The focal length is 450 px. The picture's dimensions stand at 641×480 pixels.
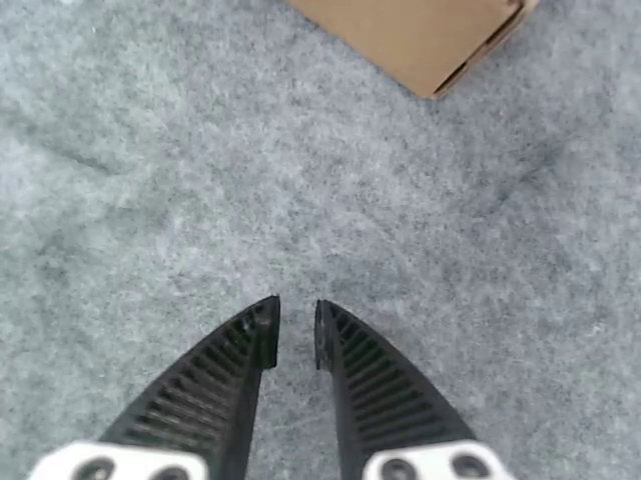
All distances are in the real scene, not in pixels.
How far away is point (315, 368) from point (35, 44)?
0.131m

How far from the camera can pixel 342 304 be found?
14.4 centimetres

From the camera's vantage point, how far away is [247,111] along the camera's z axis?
14.6 cm

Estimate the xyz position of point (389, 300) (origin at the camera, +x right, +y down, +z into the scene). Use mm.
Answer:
(23, 20, 145)

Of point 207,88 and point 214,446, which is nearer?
point 214,446

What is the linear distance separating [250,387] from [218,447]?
0.078ft

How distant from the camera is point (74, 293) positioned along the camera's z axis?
0.440ft

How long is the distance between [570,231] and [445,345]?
59 mm

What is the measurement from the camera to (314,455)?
0.138 m

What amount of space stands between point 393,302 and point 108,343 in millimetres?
87

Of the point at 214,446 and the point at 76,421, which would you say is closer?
the point at 214,446

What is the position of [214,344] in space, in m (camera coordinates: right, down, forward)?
(-0.024, 0.025, 0.107)

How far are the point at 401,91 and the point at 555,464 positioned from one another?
5.22 inches

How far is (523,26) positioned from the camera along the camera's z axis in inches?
6.32

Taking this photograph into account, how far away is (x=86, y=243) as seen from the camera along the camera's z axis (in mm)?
135

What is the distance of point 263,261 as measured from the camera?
14.2 centimetres

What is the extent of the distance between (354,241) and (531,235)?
6.0 centimetres

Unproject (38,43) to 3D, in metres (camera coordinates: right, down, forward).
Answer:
(-0.085, -0.059, 0.139)

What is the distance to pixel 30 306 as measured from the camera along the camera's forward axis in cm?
13.2

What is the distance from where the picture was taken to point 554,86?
0.523 ft
